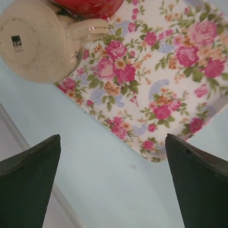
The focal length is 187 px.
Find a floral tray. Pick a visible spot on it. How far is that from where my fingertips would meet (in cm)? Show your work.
Where the fingertips would meet: at (113, 138), depth ≈ 14.9 cm
Floral tray: at (171, 86), depth ≈ 27.1 cm
Ahead = object depth − fingertip depth = 27.1 − 14.9 = 12.2 cm
Right of the fingertips ≈ 8.3 cm
Down from the fingertips ≈ -6.1 cm
Straight-line distance = √(ahead² + right² + down²) = √(12.2² + 8.3² + (-6.1)²) = 16.0 cm
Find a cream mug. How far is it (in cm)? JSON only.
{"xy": [32, 40], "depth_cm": 19.7}
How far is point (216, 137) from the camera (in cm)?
28.5
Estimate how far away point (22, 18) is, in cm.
19.3
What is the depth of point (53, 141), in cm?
13.4
